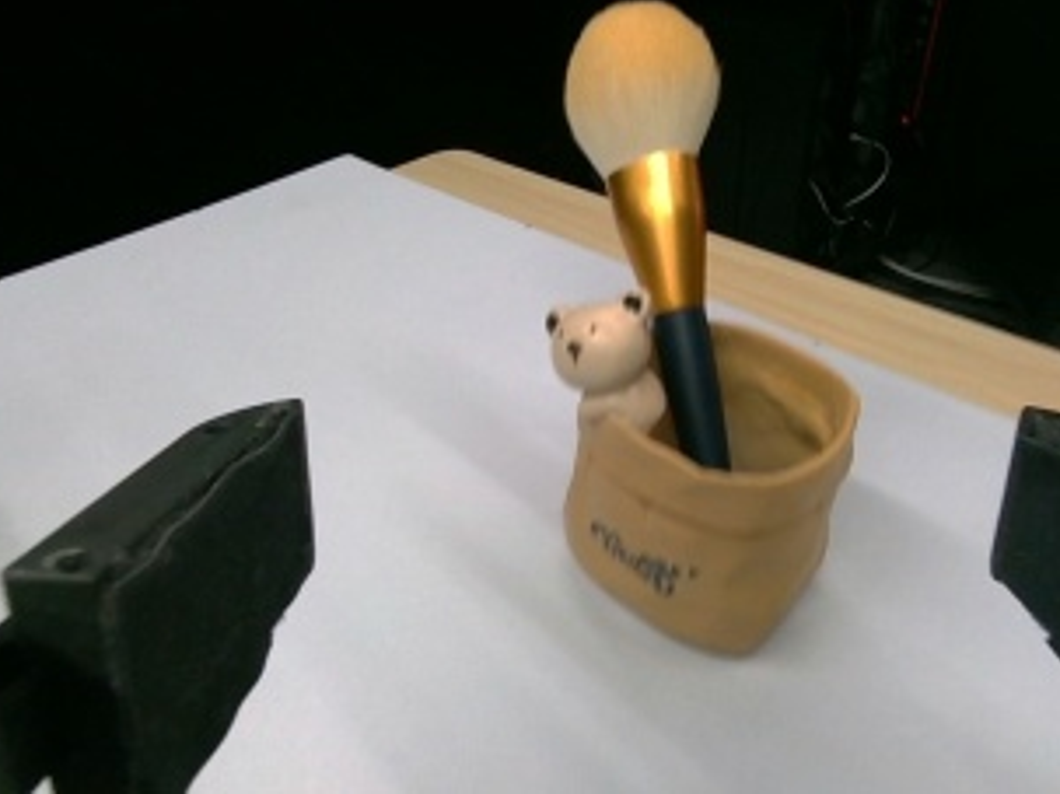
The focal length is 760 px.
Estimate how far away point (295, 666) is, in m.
0.24
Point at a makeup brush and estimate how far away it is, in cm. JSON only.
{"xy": [641, 68], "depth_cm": 22.1}
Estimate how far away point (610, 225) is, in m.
0.52
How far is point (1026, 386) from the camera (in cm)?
36.2
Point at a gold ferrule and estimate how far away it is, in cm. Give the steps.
Location: (655, 183)
Edge pixels: (650, 156), (672, 309)
Apparent size = √((672 - 650)² + (309 - 156)²) = 155 px
Real size ≈ 4.6 cm
Depth = focal length × real size / apparent size = 760 × 4.6 / 155 = 22.6 cm
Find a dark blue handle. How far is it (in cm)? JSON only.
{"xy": [683, 330], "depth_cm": 22.6}
